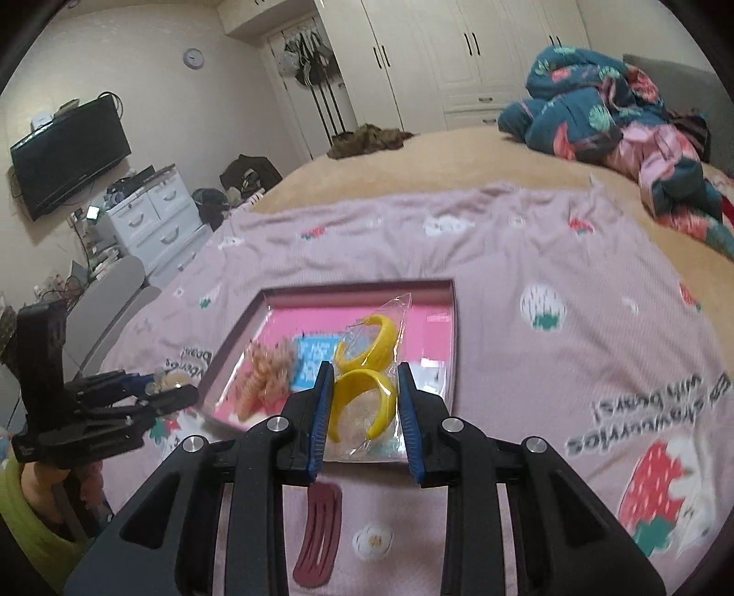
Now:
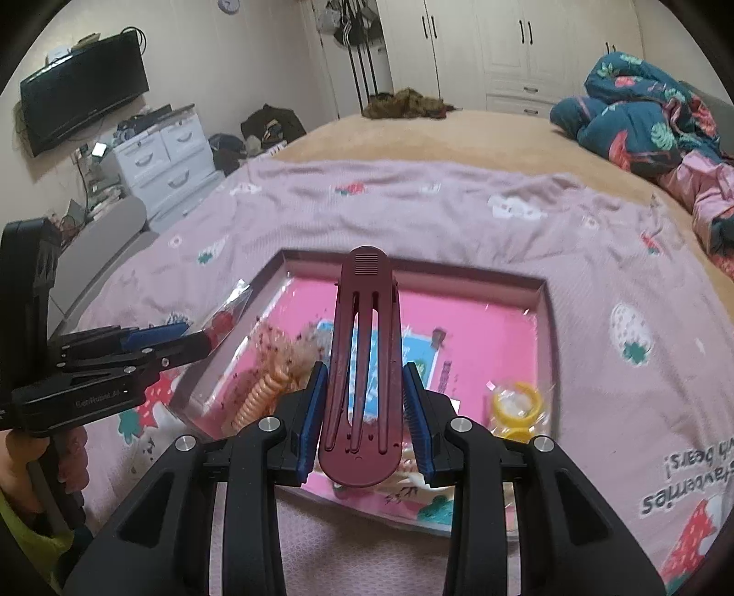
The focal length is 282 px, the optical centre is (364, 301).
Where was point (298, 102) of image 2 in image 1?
[271, 147]
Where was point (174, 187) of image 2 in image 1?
[167, 243]
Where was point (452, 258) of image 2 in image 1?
[387, 277]
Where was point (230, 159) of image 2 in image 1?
[214, 212]
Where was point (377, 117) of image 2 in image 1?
[341, 157]
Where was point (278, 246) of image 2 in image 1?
[259, 287]
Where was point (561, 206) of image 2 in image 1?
[491, 213]
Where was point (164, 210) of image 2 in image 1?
[160, 265]
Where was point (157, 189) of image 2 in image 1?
[151, 246]
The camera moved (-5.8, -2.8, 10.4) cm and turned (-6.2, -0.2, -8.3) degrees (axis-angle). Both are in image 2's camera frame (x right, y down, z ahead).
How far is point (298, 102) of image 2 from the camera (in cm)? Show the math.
In image 1: (271, 147)
Lens distortion: too large to triangulate
Depth ≈ 231.7 cm
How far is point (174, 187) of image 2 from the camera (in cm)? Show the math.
In image 1: (167, 243)
Lens distortion: too large to triangulate
Depth ≈ 110.5 cm
